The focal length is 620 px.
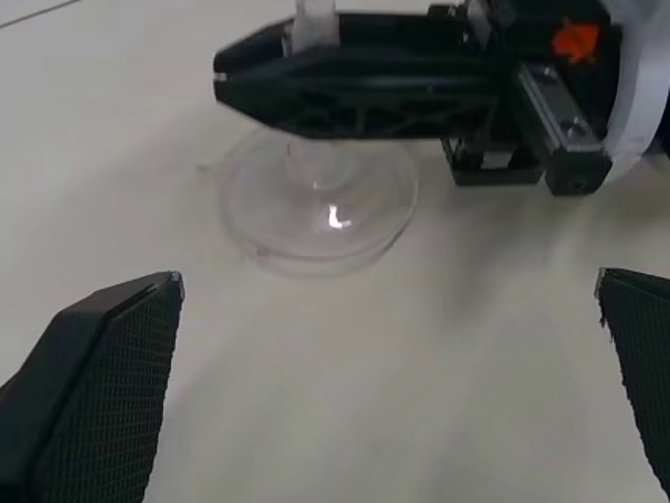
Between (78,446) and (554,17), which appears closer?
(78,446)

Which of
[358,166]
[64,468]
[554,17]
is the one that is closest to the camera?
[64,468]

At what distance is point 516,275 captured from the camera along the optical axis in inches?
8.11

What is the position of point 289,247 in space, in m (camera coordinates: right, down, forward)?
(-0.015, -0.001, 0.206)

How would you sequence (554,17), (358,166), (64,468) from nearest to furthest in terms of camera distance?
(64,468)
(554,17)
(358,166)

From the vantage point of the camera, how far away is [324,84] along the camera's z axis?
15.6cm

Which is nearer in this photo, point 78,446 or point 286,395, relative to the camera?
point 78,446

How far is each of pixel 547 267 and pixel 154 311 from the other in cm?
15.6

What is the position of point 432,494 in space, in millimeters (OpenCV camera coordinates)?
(25, 61, 155)

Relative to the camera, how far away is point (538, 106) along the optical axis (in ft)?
0.475

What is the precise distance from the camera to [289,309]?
0.191 metres

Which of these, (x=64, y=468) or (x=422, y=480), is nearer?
(x=64, y=468)

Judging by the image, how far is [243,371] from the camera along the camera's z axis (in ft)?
0.571

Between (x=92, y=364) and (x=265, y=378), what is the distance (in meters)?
0.107

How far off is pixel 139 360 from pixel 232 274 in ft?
0.379

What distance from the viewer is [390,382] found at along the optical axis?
0.176m

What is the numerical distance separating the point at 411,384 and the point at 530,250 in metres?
0.072

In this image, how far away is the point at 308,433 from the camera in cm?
16.3

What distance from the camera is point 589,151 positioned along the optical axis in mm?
135

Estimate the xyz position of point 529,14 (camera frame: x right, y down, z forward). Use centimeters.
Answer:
(4.9, -6.0, 15.2)

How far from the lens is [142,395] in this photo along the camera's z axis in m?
0.082

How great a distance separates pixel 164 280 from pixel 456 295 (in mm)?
122

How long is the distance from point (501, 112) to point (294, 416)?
10.0 centimetres
